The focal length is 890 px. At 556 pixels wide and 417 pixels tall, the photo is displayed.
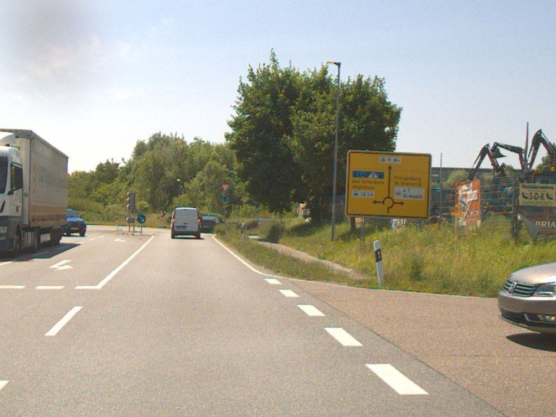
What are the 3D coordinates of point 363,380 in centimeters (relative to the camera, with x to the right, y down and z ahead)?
(77, 150, 822)

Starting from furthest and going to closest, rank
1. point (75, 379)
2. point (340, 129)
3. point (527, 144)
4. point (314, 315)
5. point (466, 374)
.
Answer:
point (527, 144), point (340, 129), point (314, 315), point (466, 374), point (75, 379)

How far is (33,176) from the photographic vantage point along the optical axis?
30.0 meters

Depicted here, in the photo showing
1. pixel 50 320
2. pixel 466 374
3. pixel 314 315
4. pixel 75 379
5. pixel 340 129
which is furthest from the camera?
pixel 340 129

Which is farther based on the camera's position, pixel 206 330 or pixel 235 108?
pixel 235 108

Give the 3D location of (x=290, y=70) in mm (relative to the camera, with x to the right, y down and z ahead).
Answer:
(774, -8412, 57248)

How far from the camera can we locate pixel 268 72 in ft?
188

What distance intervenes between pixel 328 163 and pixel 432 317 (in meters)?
31.0

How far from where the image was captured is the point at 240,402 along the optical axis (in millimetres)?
7148

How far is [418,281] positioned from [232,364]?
33.7 ft

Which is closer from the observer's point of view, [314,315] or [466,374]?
[466,374]

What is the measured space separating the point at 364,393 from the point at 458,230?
2155 centimetres

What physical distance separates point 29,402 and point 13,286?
34.0 ft

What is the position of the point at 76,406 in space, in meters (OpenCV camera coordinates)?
(-1.60, 1.50, 7.01)

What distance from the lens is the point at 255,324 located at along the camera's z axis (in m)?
12.0

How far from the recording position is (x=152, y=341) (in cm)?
1046

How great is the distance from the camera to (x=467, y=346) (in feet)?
33.9

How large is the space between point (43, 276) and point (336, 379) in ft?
41.4

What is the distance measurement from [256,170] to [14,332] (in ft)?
153

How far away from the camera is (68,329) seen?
37.2 ft

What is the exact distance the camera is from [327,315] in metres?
13.1

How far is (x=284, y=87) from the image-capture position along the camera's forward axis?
56977mm
